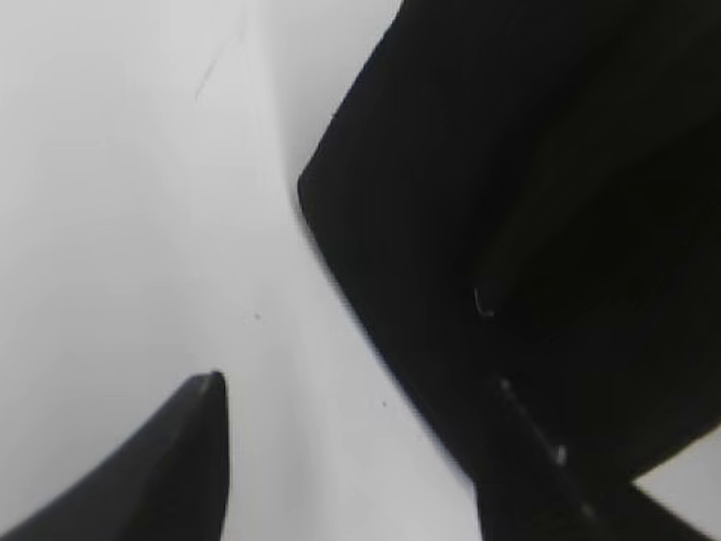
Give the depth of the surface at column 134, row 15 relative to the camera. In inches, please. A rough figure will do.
About 11in
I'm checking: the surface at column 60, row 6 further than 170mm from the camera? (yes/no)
Yes
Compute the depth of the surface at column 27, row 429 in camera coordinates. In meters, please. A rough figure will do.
About 0.23m
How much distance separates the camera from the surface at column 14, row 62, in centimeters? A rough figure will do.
About 28cm
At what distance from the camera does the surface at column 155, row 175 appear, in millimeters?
About 268mm
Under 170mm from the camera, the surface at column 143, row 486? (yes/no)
Yes
